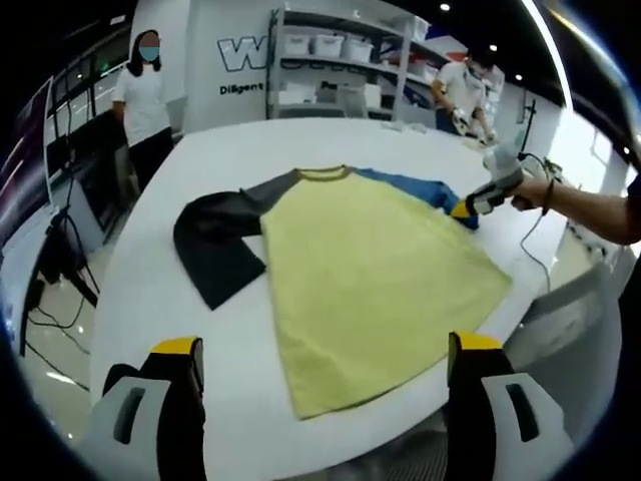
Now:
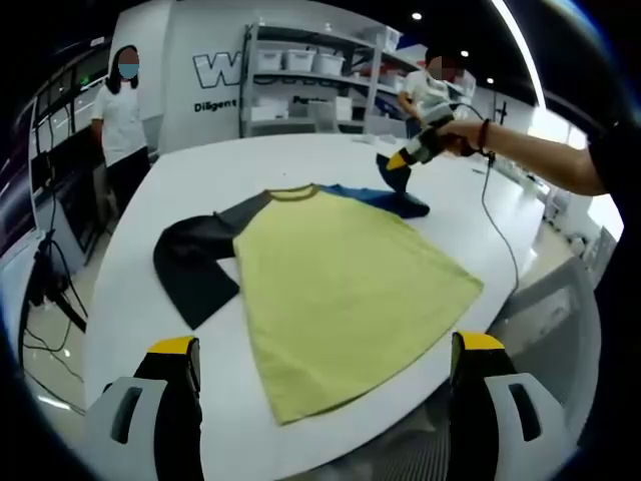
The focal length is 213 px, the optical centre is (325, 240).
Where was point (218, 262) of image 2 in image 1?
[244, 239]
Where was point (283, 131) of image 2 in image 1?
[312, 115]
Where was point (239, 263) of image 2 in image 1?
[266, 241]
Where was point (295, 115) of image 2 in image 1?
[324, 100]
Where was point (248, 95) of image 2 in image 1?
[275, 79]
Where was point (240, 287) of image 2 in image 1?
[267, 266]
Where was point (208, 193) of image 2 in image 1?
[235, 171]
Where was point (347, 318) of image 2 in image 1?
[378, 305]
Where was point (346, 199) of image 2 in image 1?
[378, 183]
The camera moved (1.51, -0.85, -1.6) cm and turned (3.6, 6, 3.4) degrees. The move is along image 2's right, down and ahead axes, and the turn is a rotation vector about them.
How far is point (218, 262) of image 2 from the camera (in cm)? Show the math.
In image 1: (244, 239)
Lens distortion: too large to triangulate
Depth by eye: about 29.5 cm
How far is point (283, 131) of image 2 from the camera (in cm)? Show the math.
In image 1: (312, 115)
Lens distortion: too large to triangulate
Depth by eye: about 238.4 cm
